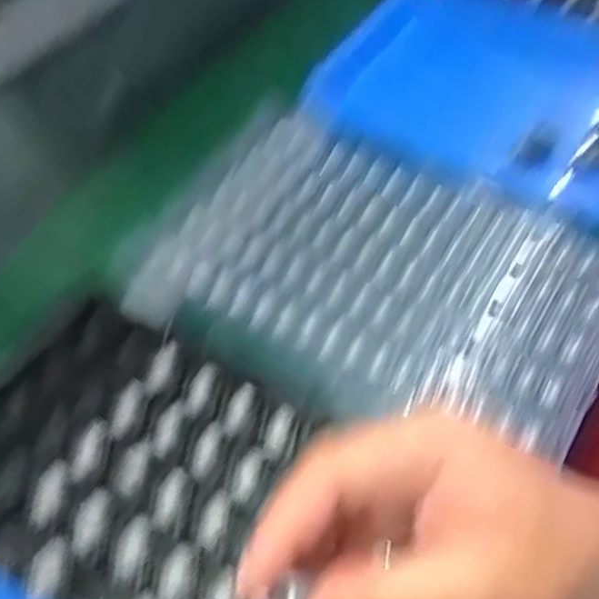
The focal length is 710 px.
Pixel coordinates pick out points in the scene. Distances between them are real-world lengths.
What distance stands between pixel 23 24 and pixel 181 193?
0.534 metres

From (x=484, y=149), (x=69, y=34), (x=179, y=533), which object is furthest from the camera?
(x=69, y=34)

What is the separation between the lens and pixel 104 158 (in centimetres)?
194.2

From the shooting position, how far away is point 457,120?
48.96 inches

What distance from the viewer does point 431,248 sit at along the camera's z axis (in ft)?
1.946

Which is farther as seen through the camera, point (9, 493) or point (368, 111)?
point (368, 111)

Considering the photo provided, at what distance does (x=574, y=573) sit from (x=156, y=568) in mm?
267

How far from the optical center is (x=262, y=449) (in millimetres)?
469

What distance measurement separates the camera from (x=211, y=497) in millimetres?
453

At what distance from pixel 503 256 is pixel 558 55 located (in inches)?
17.77

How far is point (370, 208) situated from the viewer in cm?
58.6

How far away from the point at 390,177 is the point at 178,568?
1.261ft

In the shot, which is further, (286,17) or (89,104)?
(89,104)

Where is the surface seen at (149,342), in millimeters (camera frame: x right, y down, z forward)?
(-112, 33, 546)

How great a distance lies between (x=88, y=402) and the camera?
0.493 meters

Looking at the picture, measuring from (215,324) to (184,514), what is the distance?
0.141 meters

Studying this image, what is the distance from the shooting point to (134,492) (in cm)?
45.2

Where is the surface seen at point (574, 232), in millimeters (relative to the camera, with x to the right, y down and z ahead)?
(237, -58, 608)

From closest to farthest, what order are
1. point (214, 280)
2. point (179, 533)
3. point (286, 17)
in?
point (179, 533) < point (214, 280) < point (286, 17)

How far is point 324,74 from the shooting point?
137.8 centimetres

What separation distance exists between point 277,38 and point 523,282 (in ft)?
3.867

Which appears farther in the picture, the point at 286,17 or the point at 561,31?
the point at 286,17

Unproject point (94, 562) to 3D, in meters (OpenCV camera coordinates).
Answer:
(-0.123, 0.159, 0.428)
